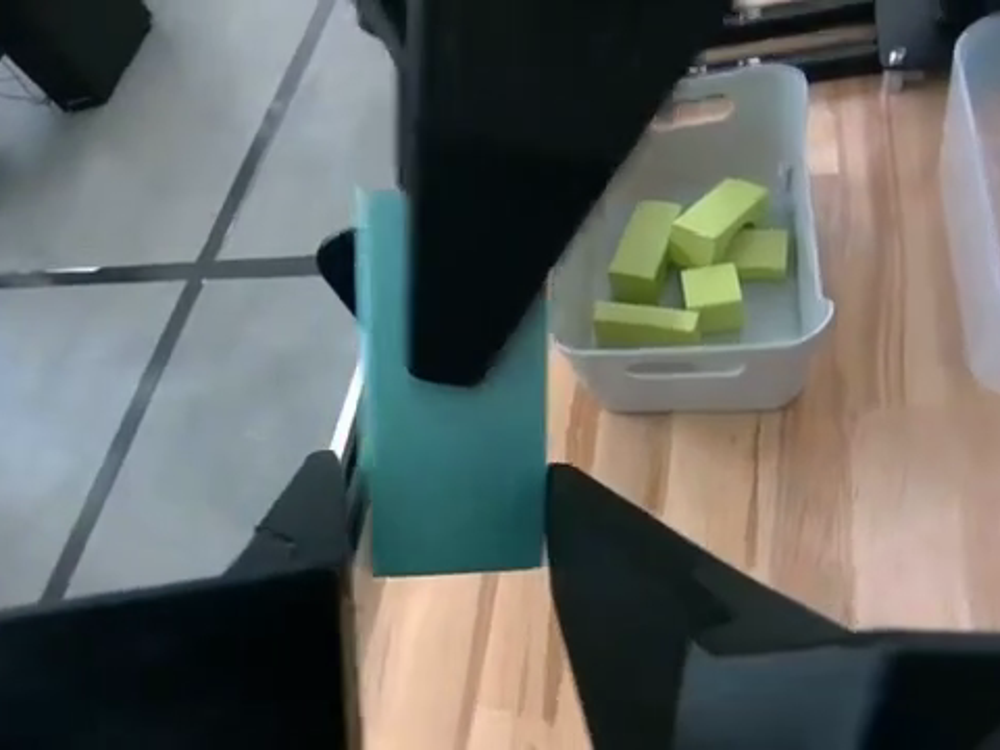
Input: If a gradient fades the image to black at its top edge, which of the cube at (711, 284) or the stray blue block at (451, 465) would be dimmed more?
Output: the cube
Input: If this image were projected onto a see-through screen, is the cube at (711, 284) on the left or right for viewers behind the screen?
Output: left
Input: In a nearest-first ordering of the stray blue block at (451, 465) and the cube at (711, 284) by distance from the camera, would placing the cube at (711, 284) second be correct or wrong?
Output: correct
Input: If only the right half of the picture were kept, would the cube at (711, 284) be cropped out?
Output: no
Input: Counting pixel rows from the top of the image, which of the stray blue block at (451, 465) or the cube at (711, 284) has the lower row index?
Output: the cube
